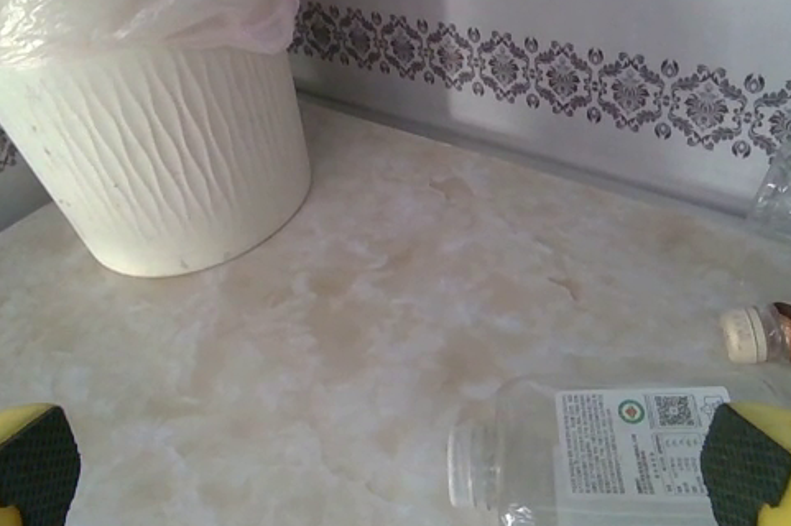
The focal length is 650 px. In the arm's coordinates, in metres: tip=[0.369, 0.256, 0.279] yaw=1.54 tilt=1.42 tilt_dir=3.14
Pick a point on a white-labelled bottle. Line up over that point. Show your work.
White-labelled bottle: pixel (582, 466)
Going straight down, the gripper lands: below the picture
Offset right in the picture ~ 0.058 m
Offset up in the picture ~ 0.122 m
Picture right, in the arm's axes = (cos(yaw), sin(yaw)) = (cos(1.54), sin(1.54)) = (0.031, 1.000)
Picture up, in the arm's axes = (-sin(yaw), cos(yaw)) = (-1.000, 0.031)
Move = offset right * picture right + offset up * picture up = 0.058 * (0.031, 1.000) + 0.122 * (-1.000, 0.031) = (-0.120, 0.062) m
Target = tip + move = (0.369, 0.256) + (-0.120, 0.062) = (0.249, 0.318) m
Distance to move = sqrt((-0.120)**2 + 0.062**2) = 0.135 m
Lined up already (within 0.02 m)? 0.135 >= 0.02, so no
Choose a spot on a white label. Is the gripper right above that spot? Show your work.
White label: pixel (630, 444)
Going straight down, the gripper lands: below the picture
Offset right in the picture ~ 0.083 m
Offset up in the picture ~ 0.131 m
Picture right, in the arm's axes = (cos(yaw), sin(yaw)) = (cos(1.54), sin(1.54)) = (0.031, 1.000)
Picture up, in the arm's axes = (-sin(yaw), cos(yaw)) = (-1.000, 0.031)
Move = offset right * picture right + offset up * picture up = 0.083 * (0.031, 1.000) + 0.131 * (-1.000, 0.031) = (-0.128, 0.087) m
Target = tip + move = (0.369, 0.256) + (-0.128, 0.087) = (0.241, 0.343) m
Distance to move = sqrt((-0.128)**2 + 0.087**2) = 0.155 m
Lined up (within 0.02 m)? 0.155 >= 0.02, so no
